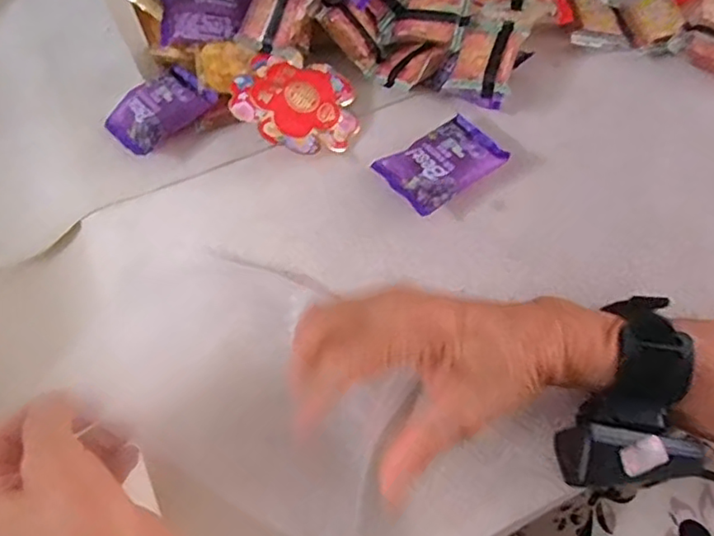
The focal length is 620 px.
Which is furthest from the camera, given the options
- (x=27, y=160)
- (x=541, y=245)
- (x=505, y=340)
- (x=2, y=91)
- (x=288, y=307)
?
(x=2, y=91)

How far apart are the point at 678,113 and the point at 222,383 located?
15.10 inches

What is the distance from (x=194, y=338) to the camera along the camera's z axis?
374 mm

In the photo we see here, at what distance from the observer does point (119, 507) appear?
0.277m

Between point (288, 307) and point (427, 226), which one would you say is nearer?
point (288, 307)

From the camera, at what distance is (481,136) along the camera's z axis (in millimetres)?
449

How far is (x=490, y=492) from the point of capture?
1.120ft

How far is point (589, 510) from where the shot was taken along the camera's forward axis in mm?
389

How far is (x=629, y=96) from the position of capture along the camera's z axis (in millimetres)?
478

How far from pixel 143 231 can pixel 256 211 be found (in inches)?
3.16

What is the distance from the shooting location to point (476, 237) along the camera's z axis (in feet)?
1.411

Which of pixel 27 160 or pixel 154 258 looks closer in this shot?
pixel 154 258

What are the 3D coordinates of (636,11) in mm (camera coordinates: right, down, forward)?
(223, -205, 496)

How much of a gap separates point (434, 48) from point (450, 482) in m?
0.326

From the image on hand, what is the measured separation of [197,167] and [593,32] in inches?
12.96

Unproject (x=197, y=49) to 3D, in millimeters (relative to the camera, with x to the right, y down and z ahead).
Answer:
(-120, -165, 469)

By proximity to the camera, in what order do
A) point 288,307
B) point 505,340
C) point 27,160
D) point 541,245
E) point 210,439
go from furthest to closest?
point 27,160 → point 541,245 → point 288,307 → point 210,439 → point 505,340

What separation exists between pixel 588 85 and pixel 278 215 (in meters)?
0.264

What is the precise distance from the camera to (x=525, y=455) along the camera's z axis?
0.347 m

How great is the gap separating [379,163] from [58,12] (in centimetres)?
35.6

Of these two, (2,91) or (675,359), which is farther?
(2,91)

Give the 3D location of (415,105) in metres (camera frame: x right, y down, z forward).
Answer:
(0.046, -0.127, 0.484)

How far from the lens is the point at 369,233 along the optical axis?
1.421ft
